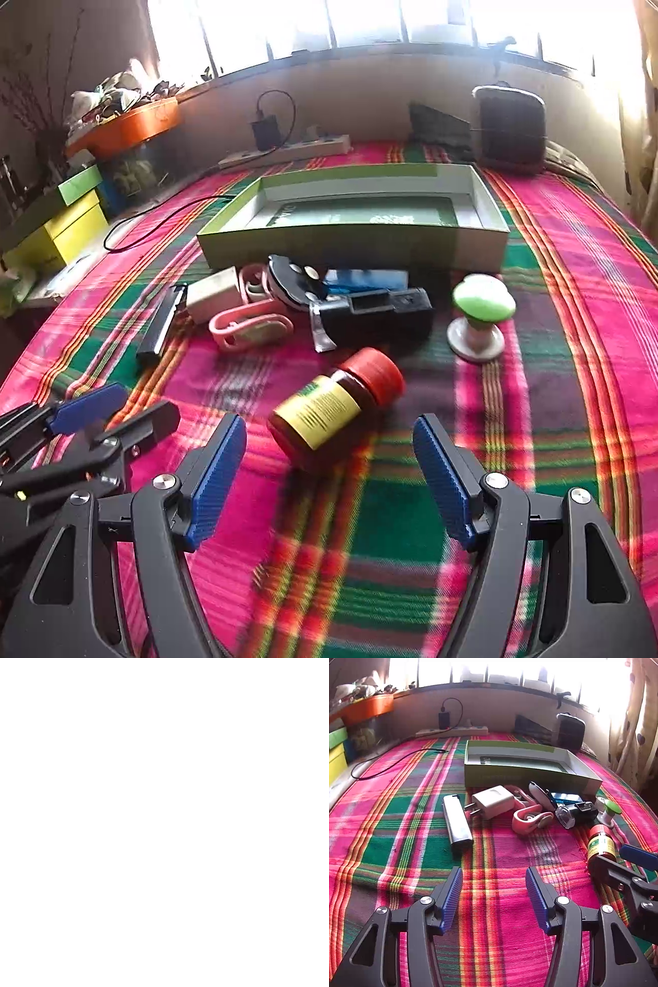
point x=501, y=800 z distance from camera ... 173 mm.
point x=469, y=705 / the white power strip at x=453, y=731 distance ... 159 mm.
viewer distance to the white power strip at x=453, y=731 ... 461 mm.
point x=459, y=776 / point x=457, y=836 distance ... 141 mm.
farther target (point x=459, y=776, point x=473, y=811) ... Point x=459, y=776.
Euclidean point x=460, y=824–point x=473, y=811 ... 34 mm.
